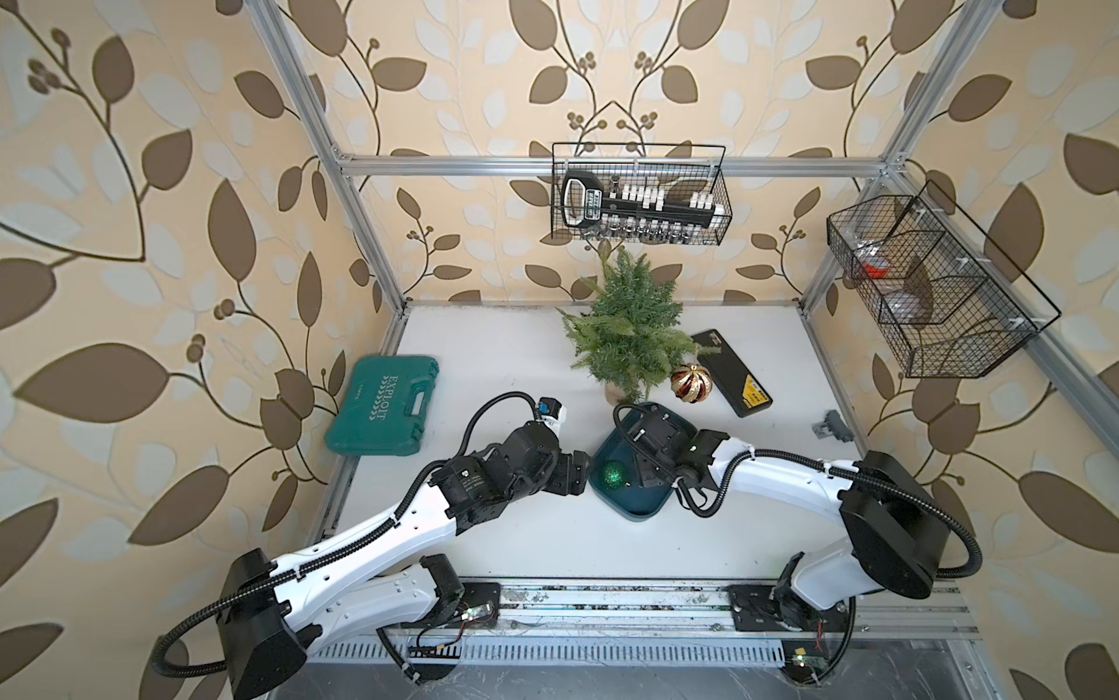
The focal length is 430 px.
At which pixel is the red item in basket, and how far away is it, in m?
(871, 272), 0.832 m
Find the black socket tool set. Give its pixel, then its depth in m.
(589, 200), 0.860 m
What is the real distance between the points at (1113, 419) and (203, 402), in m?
1.223
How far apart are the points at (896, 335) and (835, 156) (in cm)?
47.9
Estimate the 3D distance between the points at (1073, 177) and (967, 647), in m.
0.753
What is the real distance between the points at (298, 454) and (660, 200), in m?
0.872
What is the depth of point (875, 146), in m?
0.916
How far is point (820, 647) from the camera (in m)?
0.708
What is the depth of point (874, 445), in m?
1.007
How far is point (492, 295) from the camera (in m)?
1.249
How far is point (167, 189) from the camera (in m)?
0.581
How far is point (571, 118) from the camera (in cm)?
88.0
